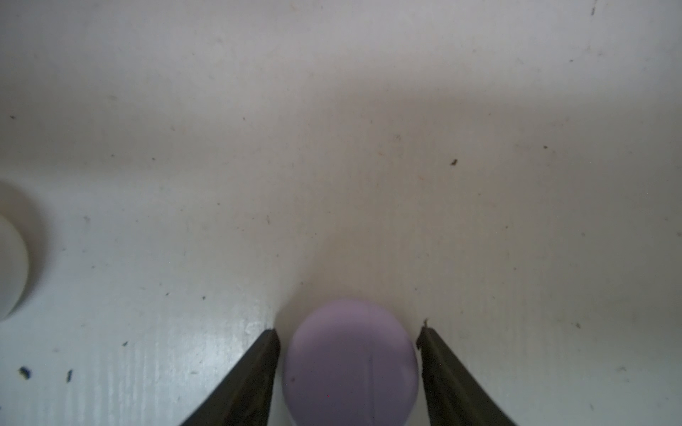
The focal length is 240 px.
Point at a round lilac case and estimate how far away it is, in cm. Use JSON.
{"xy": [351, 373], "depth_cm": 8.1}
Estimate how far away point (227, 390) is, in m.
0.063
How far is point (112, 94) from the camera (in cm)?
9.8
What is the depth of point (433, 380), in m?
0.080
